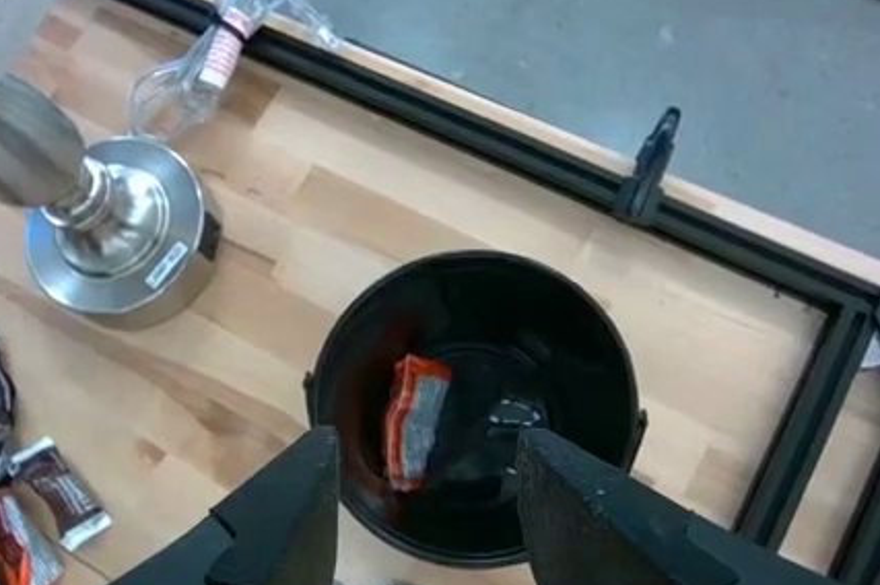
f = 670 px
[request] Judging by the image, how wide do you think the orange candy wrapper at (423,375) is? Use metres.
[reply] 0.032 metres
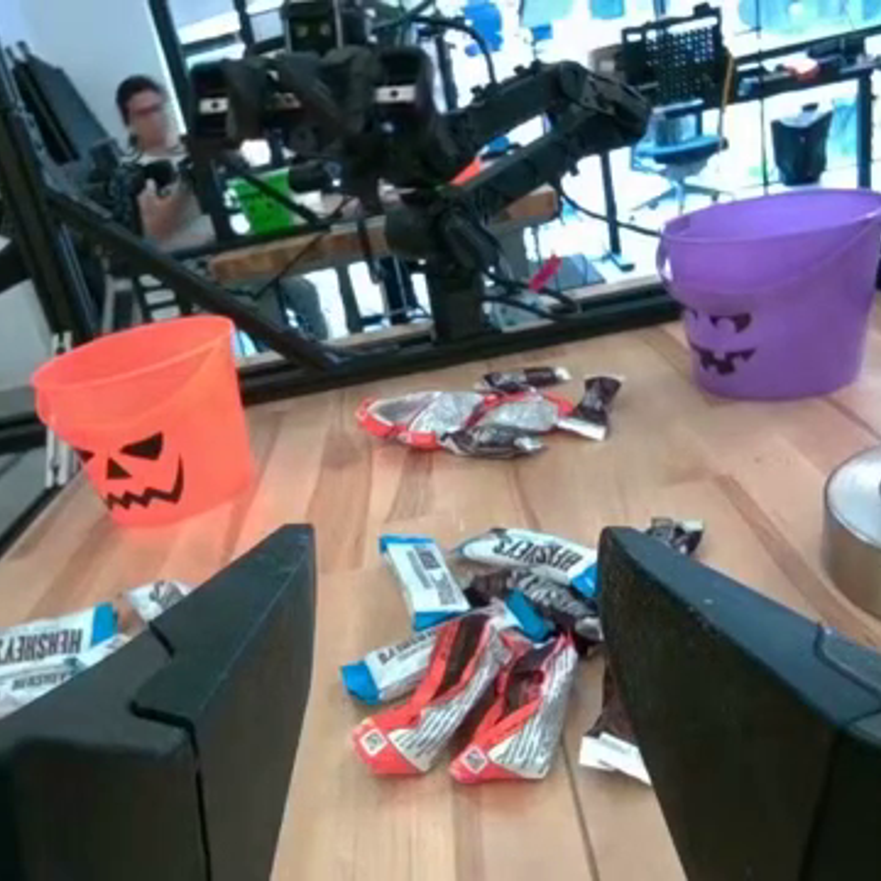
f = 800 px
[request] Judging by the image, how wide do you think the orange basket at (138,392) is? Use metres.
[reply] 0.120 metres
